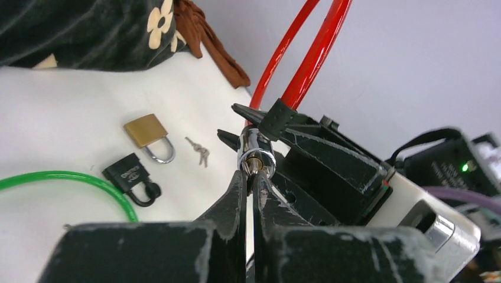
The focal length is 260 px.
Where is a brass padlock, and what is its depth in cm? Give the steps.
Location: (145, 130)
Opposite edges: (137, 119), (169, 162)
Span in the image = √((169 − 137)² + (162 − 119)²) = 54 px
Real span ≈ 10.0 cm
Distance from the camera = focal length × real span ÷ span in the image = 260 × 10.0 ÷ 54 = 48.1 cm
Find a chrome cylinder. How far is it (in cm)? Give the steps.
Location: (256, 154)
Opposite edges: (238, 151), (273, 151)
Span in the image = 273 − 238 = 35 px
Real span ≈ 2.2 cm
Distance from the camera = focal length × real span ÷ span in the image = 260 × 2.2 ÷ 35 = 16.3 cm
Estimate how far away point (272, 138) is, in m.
0.175
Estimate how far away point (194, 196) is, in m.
0.498
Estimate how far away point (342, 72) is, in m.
0.726
